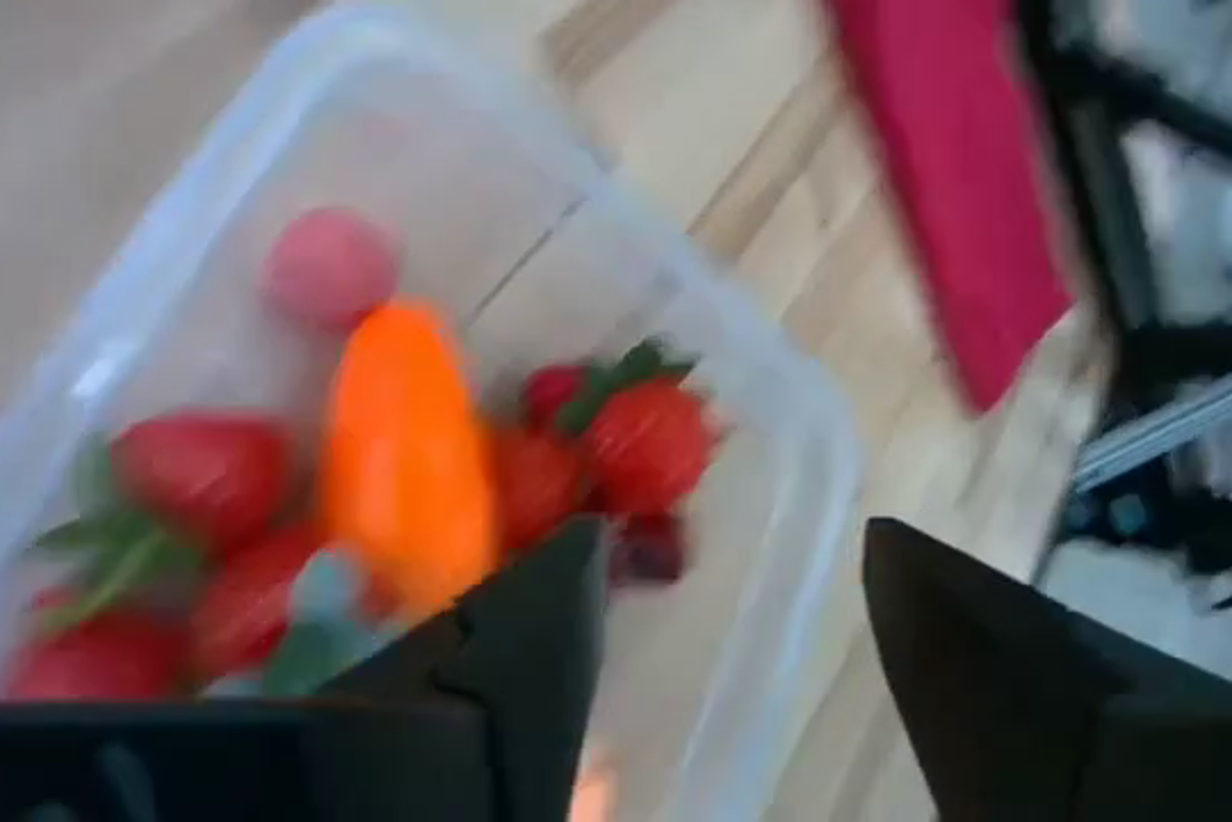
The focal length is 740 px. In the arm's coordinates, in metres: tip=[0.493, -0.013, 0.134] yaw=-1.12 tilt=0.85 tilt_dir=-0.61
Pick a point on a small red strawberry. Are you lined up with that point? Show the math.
Small red strawberry: pixel (108, 661)
Spot straight below the gripper: (464, 511)
Gap right in the image ≈ -0.065 m
Gap up in the image ≈ -0.023 m
Image right, in the arm's axes = (cos(yaw), sin(yaw)) = (cos(-1.12), sin(-1.12)) = (0.436, -0.900)
Image up, in the arm's axes = (-sin(yaw), cos(yaw)) = (0.900, 0.436)
Move = gap right × image right + gap up × image up = -0.065 × (0.436, -0.900) + (-0.023) × (0.900, 0.436) = (-0.049, 0.048) m
Goal = tip + move = (0.493, -0.013) + (-0.049, 0.048) = (0.444, 0.035) m
Length of the move = √((-0.049)² + 0.048²) = 0.069 m
Lined up (within 0.02 m)? 0.069 ≥ 0.02, so no
